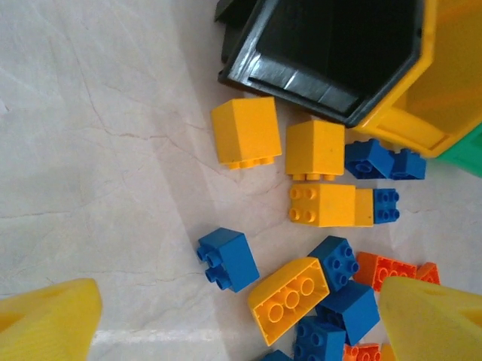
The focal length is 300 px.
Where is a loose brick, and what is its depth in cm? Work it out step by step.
Location: (291, 296)
Edge pixels: (257, 321), (320, 265)
Size in the image = √((320 - 257)² + (321 - 265)²) = 84 px
Physical size ≈ 6.2 cm
Depth = focal length × physical size / size in the image = 300 × 6.2 / 84 = 22.1 cm
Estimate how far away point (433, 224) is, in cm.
34.5
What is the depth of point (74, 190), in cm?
16.3
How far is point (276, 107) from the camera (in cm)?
23.4
